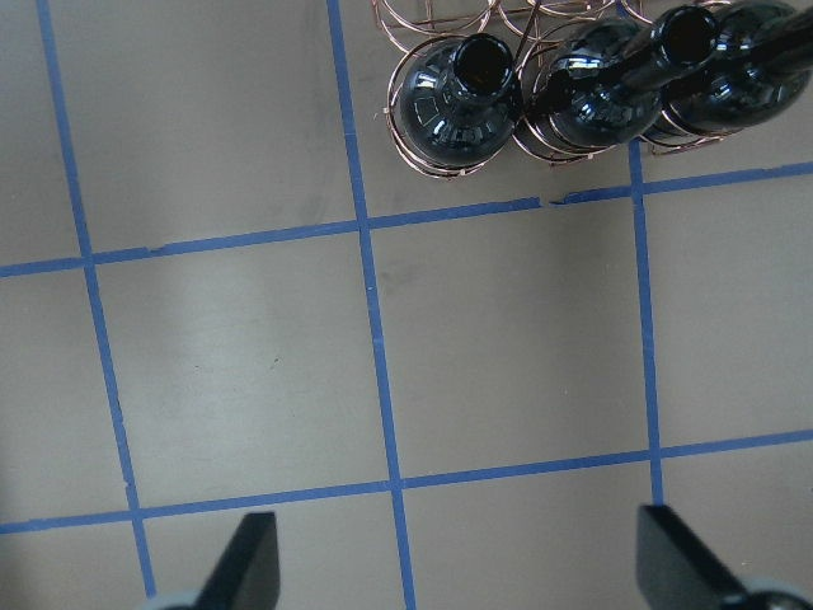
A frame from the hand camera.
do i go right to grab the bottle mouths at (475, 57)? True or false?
True
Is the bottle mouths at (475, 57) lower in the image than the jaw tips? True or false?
False
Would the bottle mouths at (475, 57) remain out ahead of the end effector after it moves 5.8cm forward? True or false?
True
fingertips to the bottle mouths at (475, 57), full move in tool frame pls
Right: 2.0cm, then up: 16.8cm, then forward: 14.4cm
